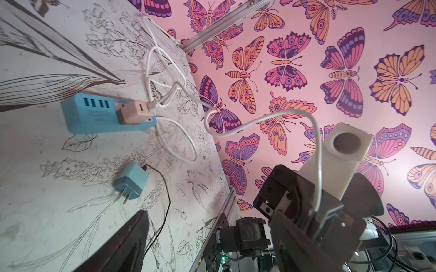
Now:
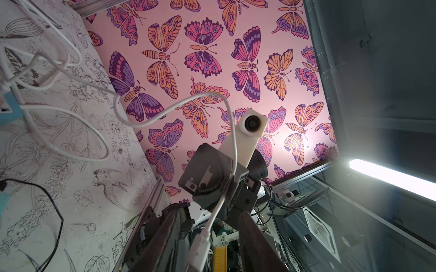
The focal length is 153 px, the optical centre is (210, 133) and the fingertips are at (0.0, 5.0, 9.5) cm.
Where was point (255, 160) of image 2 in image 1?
[360, 190]
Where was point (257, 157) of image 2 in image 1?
[363, 186]
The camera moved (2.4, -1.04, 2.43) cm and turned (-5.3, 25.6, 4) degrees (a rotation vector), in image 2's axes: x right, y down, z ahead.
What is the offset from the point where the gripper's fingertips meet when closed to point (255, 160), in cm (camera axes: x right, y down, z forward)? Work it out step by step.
Same point in image 1: (360, 190)
Lens distortion: small
With the camera's turn undone = (360, 190) rotated by (5.3, -25.6, -4) degrees = (262, 157)
Shift in x = 262 - 255 = 7 px, too small to triangulate
Depth by eye ~ 29.0 cm
Right of the camera ~ 8.5 cm
Down from the camera ~ 4.9 cm
Offset = (right, down, depth) - fingertips = (8.5, 4.9, 29.0) - (0.0, 5.0, 9.5) = (8.5, -0.1, 19.5) cm
Is that point where the fingertips would close? no
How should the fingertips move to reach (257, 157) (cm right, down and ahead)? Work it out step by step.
Same point in image 1: (363, 186)
Lens distortion: small
With the camera's turn undone = (363, 186) rotated by (5.3, -25.6, -4) degrees = (264, 154)
Shift in x = 264 - 257 = 7 px, too small to triangulate
Depth by eye ~ 29.2 cm
Right of the camera ~ 8.9 cm
Down from the camera ~ 4.4 cm
Offset = (right, down, depth) - fingertips = (8.9, 4.4, 29.2) - (0.0, 5.0, 9.5) = (8.9, -0.6, 19.7) cm
Is that point where the fingertips would close? no
